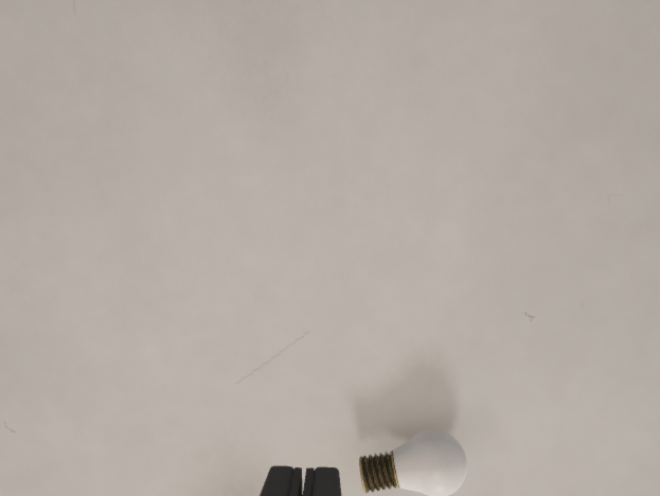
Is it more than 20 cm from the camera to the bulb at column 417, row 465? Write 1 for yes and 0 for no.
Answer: 0
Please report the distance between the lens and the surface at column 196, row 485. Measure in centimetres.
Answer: The surface at column 196, row 485 sits about 19.6 cm away.
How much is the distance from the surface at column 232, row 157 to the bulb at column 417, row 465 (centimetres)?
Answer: ~13.3 cm
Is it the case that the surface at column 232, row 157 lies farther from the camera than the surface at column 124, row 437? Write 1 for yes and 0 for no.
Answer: 0
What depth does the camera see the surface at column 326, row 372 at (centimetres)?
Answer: Roughly 17.7 cm.
